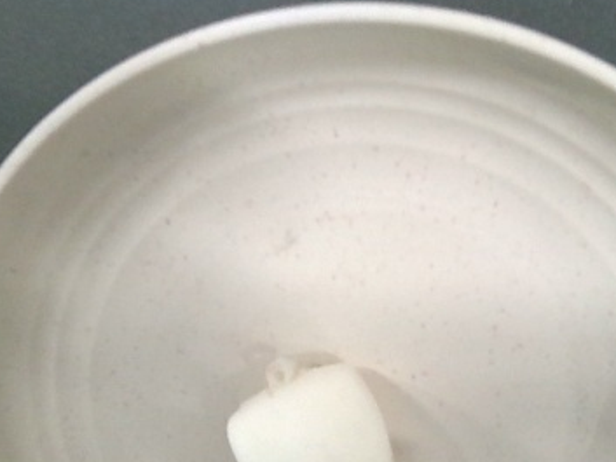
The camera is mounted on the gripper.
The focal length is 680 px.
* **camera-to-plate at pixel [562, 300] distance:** 6.1 inches.
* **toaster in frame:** No.
